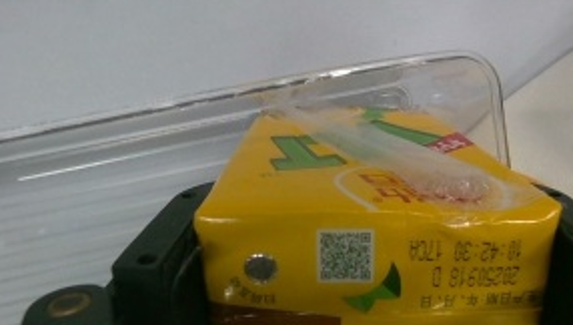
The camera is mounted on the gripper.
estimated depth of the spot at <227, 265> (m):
0.069
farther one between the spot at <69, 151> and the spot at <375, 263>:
spot at <69, 151>
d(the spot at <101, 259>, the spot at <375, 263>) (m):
0.161
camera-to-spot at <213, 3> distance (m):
0.185
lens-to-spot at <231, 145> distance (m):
0.191
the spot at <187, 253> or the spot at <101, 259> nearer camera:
spot at <187, 253>
